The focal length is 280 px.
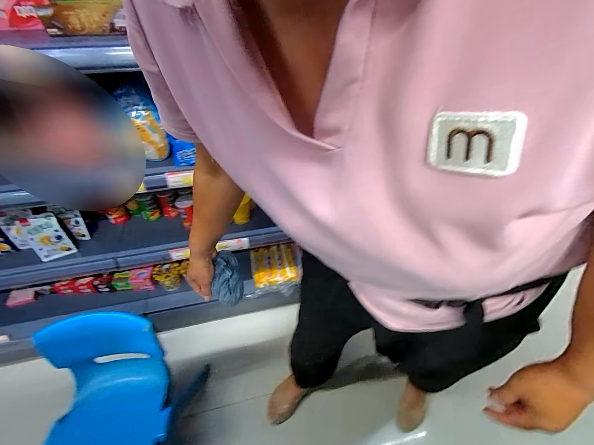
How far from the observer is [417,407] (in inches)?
38.58

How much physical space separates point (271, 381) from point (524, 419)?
3.332ft

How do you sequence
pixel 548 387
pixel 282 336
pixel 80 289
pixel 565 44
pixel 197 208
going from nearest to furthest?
1. pixel 565 44
2. pixel 548 387
3. pixel 197 208
4. pixel 80 289
5. pixel 282 336

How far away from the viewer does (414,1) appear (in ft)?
0.416

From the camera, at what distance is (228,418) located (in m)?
1.025

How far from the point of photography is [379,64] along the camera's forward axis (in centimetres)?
15.0

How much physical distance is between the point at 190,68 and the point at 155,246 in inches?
39.07

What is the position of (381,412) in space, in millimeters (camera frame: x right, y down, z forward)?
(408, 914, 1337)

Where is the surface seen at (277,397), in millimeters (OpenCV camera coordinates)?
(-71, 638, 1011)

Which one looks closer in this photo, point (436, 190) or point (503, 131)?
point (503, 131)

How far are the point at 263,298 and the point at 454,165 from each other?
108.5 centimetres

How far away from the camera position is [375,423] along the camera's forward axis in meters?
1.310

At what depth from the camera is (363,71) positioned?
0.512ft

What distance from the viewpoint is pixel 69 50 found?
0.649 metres

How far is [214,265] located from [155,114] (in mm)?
442

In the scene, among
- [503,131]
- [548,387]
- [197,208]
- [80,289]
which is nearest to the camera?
[503,131]

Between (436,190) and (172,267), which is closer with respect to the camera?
(436,190)

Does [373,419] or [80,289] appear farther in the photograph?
[373,419]

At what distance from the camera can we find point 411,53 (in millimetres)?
140

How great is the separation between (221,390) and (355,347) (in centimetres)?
53.3

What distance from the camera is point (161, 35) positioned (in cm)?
23.2

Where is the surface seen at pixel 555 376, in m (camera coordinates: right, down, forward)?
(0.302, 0.180, 0.324)

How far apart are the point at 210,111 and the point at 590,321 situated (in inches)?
17.52
